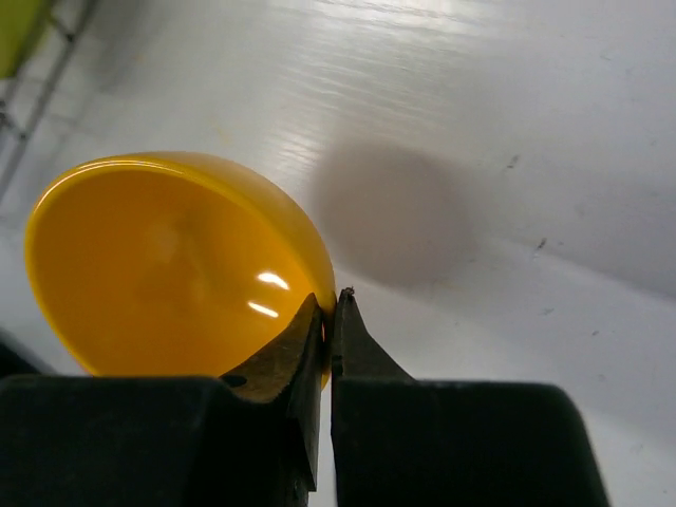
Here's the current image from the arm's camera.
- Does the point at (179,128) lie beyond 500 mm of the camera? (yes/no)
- No.
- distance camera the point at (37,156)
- Roughly 325 mm.
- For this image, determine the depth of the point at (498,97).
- Roughly 152 mm.
